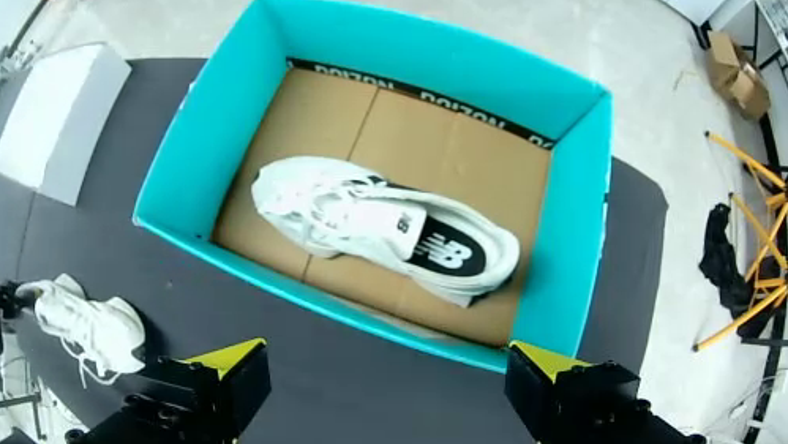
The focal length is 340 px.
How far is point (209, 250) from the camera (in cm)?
28.9
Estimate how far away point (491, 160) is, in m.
0.41
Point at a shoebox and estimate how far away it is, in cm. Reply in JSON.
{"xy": [458, 116], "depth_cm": 41.8}
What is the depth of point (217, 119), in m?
0.32
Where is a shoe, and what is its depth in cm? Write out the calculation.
Pixel: (332, 207)
Edge pixels: (372, 261), (397, 187)
Span in the image = sqrt((397 - 372)^2 + (261 - 187)^2) = 78 px
Actual span ≈ 7.1 cm
Depth = focal length * actual span / span in the image = 340 * 7.1 / 78 = 30.9 cm
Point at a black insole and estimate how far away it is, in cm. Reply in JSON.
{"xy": [444, 250], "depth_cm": 34.1}
